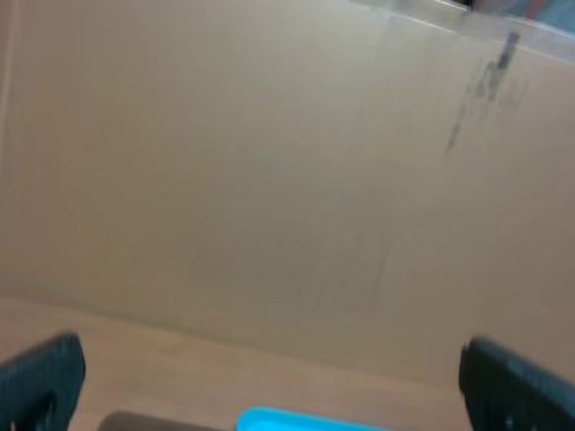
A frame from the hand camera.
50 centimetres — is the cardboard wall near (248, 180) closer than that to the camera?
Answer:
no
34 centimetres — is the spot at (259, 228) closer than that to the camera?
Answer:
no
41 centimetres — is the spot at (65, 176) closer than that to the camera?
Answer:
no
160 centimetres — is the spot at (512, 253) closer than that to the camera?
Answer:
yes
